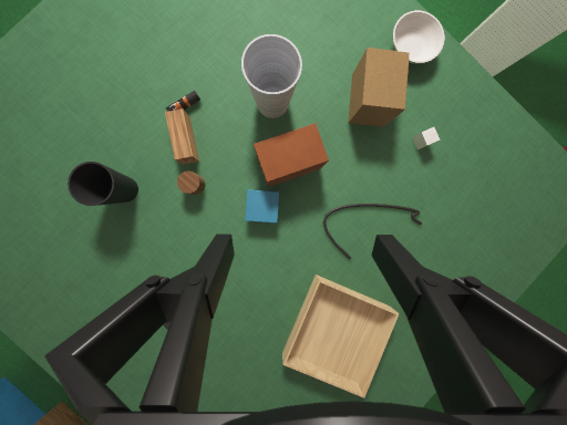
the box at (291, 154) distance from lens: 0.353 m.
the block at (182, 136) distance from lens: 0.376 m.
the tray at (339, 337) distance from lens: 0.414 m.
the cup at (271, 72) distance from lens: 0.379 m.
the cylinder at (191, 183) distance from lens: 0.378 m.
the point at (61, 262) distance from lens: 0.397 m.
